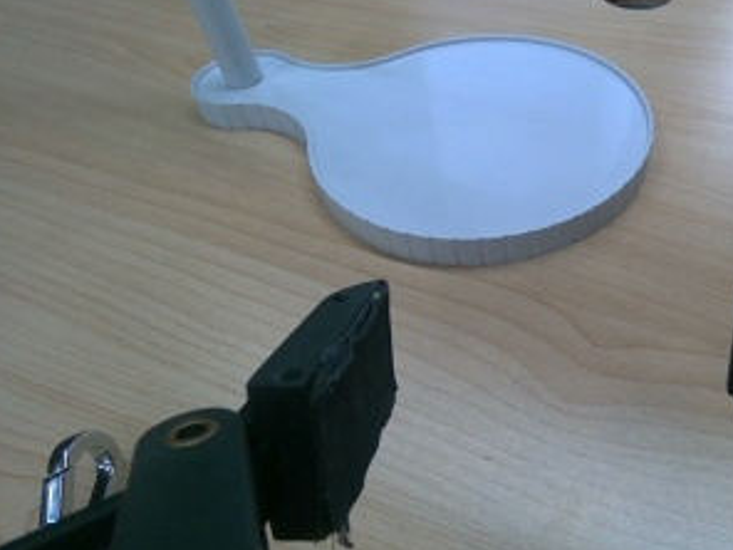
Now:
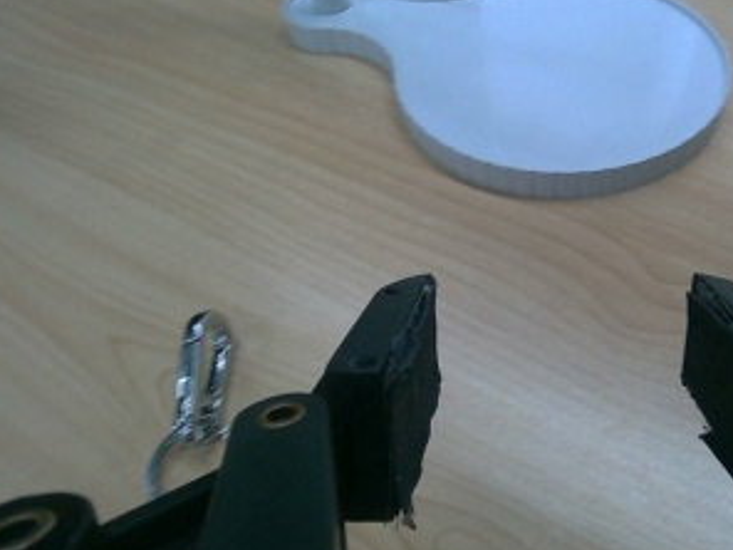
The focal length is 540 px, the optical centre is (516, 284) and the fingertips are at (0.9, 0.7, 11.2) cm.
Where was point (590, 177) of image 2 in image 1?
[517, 239]
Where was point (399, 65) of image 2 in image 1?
[313, 137]
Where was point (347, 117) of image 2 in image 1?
[261, 195]
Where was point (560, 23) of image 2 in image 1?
[481, 83]
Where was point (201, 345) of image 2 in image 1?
[73, 474]
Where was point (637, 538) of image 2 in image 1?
out of view
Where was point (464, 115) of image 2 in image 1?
[381, 184]
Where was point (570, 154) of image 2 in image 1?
[494, 218]
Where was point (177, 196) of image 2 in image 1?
[65, 295]
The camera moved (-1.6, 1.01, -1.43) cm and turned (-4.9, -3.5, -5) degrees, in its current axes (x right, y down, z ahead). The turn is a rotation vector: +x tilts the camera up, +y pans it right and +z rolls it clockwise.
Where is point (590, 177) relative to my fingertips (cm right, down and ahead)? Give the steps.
Match in image 1: (517, 239)
Lens distortion: small
Corrected for the turn = (517, 239) rotated by (4.9, 3.5, 5) degrees = (556, 194)
Disparity in x = 556 - 590 = -34 px
Pixels from centre = 556 - 516 = 40 px
Depth = (focal length · move right - pixels from centre · move ahead) / disparity = (540 · (-1.6) - 40 · (-1.43)) / (-34) = (-864 - (-57.2)) / (-34) = -806.8 / (-34) = 23.7 cm
Right of the camera = (x - centre x) · depth / focal length = (590 - 516) · 23.7 / 540 = 3.2 cm
Down from the camera = (y - centre y) · depth / focal length = (177 - 284) · 23.7 / 540 = -4.7 cm
From the fingertips = (right, down, depth) - fingertips = (3.2, -4.7, 23.7) - (0.9, 0.7, 11.2) = (2.3, -5.4, 12.5) cm
If I closed now, would that point be between the fingertips? no
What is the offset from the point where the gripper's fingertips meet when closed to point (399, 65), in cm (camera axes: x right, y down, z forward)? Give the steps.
Match in image 1: (313, 137)
Lens distortion: small
Corrected for the turn = (313, 137) rotated by (4.9, 3.5, 5) degrees = (360, 74)
Disparity in x = 360 - 399 = -39 px
Pixels from centre = 360 - 516 = -156 px
Depth = (focal length · move right - pixels from centre · move ahead) / disparity = (540 · (-1.6) - (-156) · (-1.43)) / (-39) = (-864 - 223.08) / (-39) = -1087.08 / (-39) = 27.9 cm
Right of the camera = (x - centre x) · depth / focal length = (399 - 516) · 27.9 / 540 = -6.0 cm
Down from the camera = (y - centre y) · depth / focal length = (65 - 284) · 27.9 / 540 = -11.3 cm
From the fingertips = (right, down, depth) - fingertips = (-6.0, -11.3, 27.9) - (0.9, 0.7, 11.2) = (-6.9, -12.0, 16.7) cm
If I closed now, would that point be between the fingertips? no
